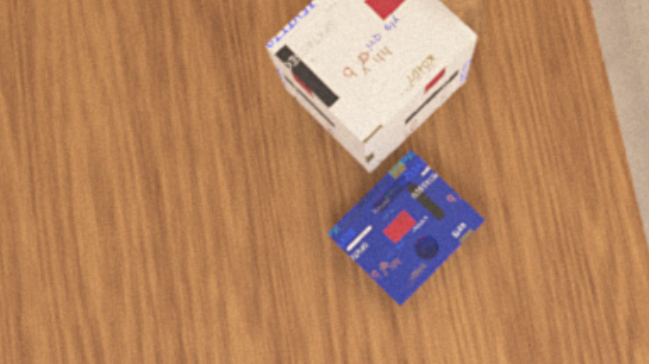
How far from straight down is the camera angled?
13 degrees
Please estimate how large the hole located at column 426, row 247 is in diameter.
17 mm
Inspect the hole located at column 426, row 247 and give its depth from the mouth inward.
8 mm
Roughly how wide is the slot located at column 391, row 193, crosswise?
9 mm
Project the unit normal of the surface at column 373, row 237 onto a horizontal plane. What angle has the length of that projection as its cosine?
90 degrees
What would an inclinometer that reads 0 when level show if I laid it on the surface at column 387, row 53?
0 degrees
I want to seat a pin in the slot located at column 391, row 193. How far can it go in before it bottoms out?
5 mm
